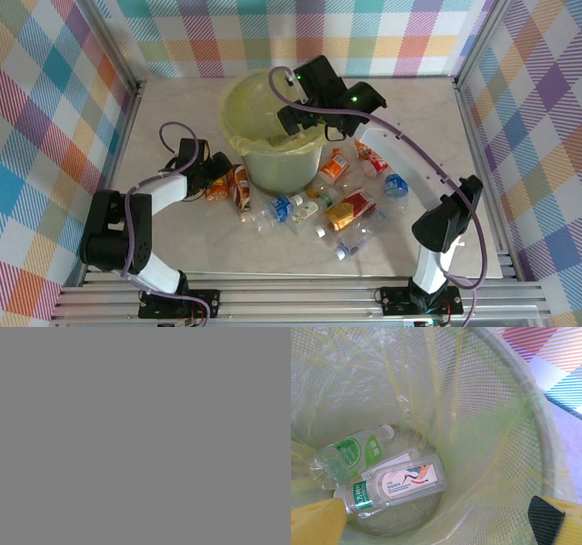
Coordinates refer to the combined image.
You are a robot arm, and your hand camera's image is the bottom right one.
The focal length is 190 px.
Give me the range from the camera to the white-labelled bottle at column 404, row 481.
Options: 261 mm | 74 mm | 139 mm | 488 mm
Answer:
261 mm
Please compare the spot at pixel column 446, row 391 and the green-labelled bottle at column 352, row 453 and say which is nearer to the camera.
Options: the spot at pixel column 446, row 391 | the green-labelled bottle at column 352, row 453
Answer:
the spot at pixel column 446, row 391
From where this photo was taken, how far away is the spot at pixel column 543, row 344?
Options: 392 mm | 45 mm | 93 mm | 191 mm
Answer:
392 mm
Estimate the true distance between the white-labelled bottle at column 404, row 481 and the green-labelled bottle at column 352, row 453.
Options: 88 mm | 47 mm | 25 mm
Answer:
88 mm
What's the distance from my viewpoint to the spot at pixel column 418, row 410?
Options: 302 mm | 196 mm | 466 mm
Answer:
302 mm
